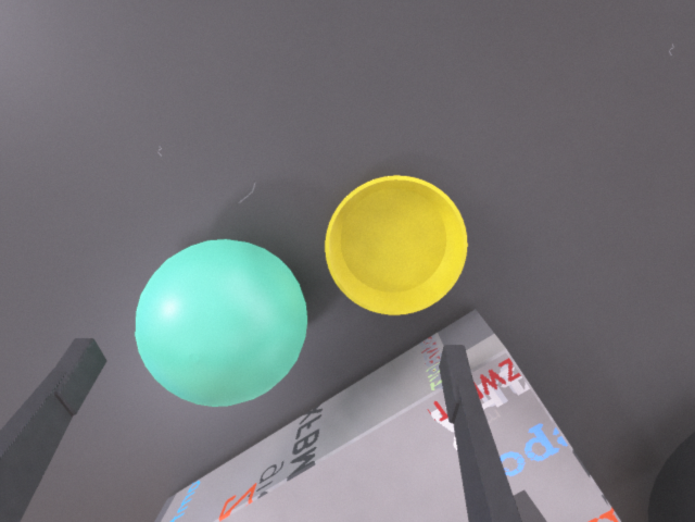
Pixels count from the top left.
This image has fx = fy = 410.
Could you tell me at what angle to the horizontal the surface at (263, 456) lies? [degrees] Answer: 90
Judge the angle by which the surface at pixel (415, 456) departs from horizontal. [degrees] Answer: 0
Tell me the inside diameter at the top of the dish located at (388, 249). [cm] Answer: 4.9
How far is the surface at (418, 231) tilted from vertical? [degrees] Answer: 90
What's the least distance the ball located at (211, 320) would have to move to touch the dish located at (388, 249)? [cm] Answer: 1.3
